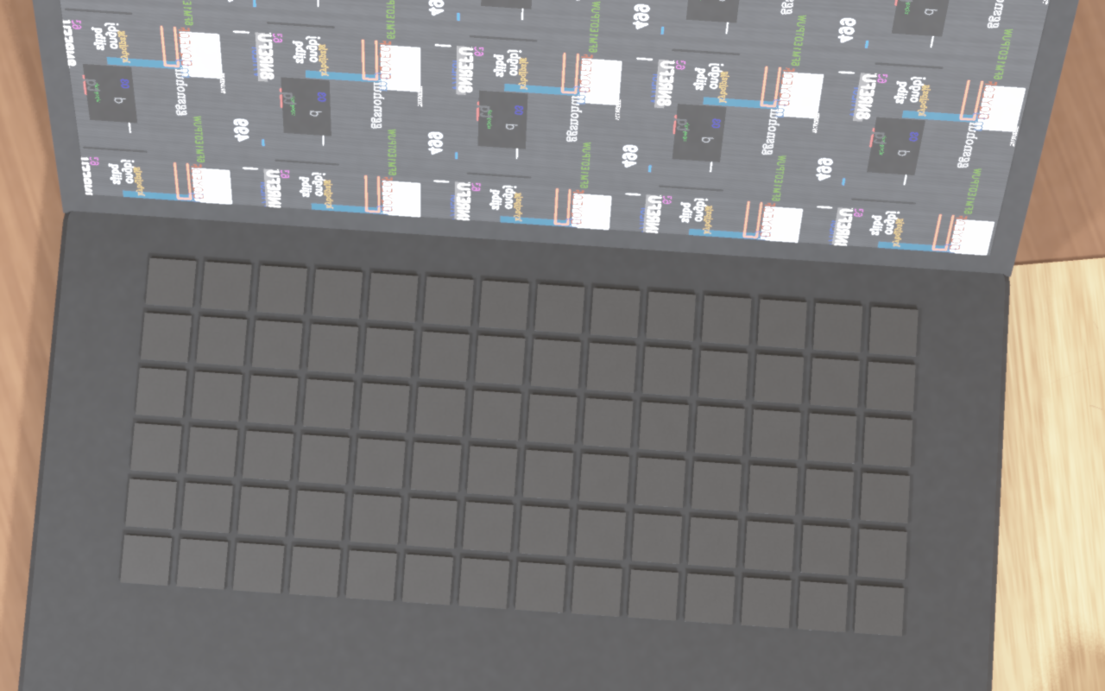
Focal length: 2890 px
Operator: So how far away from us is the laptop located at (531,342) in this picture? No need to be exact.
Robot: Roughly 985 mm
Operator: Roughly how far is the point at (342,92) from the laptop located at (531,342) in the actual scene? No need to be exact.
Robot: Roughly 112 mm
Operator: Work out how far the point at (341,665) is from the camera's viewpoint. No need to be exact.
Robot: Roughly 968 mm
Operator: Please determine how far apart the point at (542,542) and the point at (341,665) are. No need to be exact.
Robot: Roughly 79 mm
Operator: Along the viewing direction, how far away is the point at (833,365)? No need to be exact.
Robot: Roughly 983 mm
